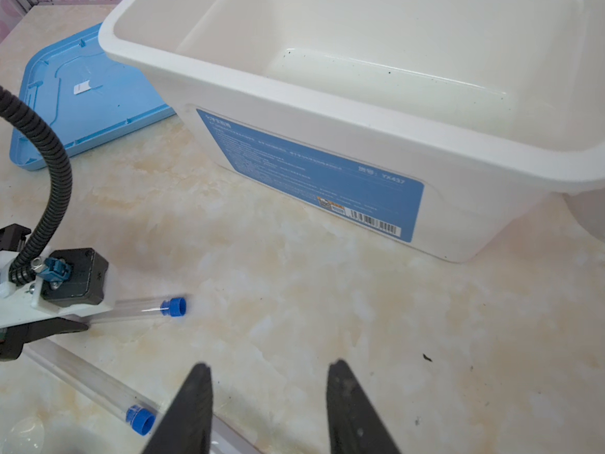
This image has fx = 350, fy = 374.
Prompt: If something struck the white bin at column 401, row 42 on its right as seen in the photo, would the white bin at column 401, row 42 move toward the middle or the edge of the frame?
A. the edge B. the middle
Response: B

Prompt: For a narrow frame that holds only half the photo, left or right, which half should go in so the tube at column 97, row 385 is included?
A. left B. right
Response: A

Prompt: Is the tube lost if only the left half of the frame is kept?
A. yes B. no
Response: B

